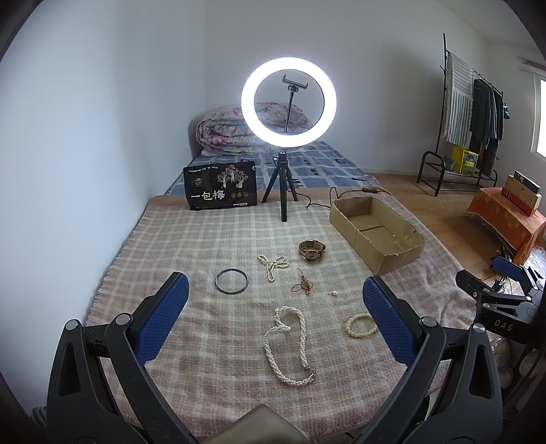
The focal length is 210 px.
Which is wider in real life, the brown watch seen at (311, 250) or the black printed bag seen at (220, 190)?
black printed bag
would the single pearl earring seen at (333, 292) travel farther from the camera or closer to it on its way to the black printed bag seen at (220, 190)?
farther
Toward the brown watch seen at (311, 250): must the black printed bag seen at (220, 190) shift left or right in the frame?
right
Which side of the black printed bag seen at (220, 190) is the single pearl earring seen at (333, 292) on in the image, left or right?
right
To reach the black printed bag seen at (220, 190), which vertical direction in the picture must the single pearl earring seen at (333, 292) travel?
up
